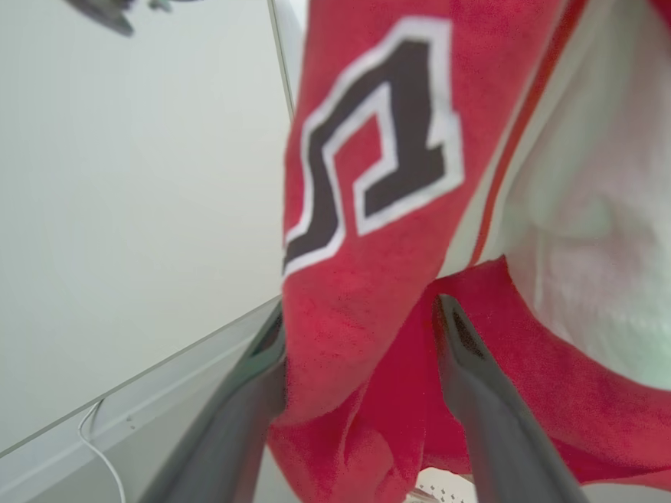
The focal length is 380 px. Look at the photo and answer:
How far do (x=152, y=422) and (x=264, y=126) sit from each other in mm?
586

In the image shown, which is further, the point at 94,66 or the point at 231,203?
the point at 231,203

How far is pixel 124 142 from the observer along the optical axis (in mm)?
585

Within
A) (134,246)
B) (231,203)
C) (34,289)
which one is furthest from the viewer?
(231,203)

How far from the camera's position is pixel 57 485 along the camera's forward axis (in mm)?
592

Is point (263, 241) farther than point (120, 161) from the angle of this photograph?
Yes

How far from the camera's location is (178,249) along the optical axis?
0.684 meters

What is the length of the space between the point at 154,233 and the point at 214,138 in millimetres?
187

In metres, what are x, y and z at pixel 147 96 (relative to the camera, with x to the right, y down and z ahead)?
(-0.277, -0.229, 0.600)

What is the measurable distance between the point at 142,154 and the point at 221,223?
0.586ft

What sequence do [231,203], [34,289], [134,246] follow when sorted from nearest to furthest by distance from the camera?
1. [34,289]
2. [134,246]
3. [231,203]

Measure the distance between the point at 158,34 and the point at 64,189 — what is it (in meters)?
0.263

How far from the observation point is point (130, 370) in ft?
2.181

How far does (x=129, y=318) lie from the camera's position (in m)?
0.642

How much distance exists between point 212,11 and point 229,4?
3.2cm

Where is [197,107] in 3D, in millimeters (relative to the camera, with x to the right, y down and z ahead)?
(-220, -230, 646)

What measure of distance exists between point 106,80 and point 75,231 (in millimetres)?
214

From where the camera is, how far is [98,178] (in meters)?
0.571

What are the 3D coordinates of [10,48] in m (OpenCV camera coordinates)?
(-0.392, -0.245, 0.492)

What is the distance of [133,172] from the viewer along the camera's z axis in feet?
1.966

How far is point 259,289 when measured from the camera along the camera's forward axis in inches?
32.74

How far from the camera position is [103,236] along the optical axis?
0.587m

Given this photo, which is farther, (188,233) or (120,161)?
(188,233)
